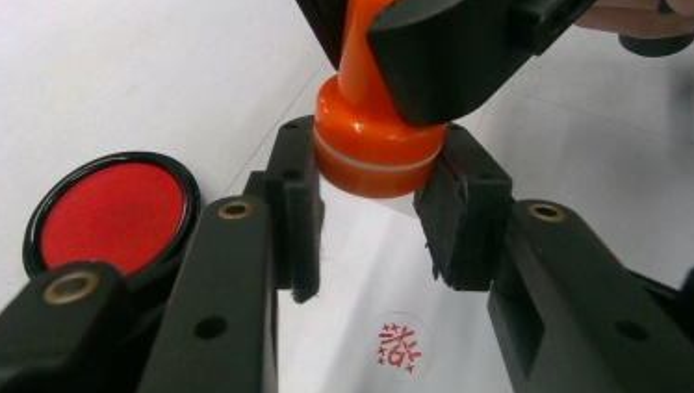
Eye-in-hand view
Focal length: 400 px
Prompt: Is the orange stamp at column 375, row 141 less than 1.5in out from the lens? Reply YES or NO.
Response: NO.

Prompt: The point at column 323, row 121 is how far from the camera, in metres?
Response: 0.085m.

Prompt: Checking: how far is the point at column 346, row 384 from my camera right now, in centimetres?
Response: 13.5cm.

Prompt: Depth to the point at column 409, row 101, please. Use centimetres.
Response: 7.9cm.

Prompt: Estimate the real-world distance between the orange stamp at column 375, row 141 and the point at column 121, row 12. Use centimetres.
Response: 25.8cm.

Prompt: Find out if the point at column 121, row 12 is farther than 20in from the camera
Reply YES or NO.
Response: NO.

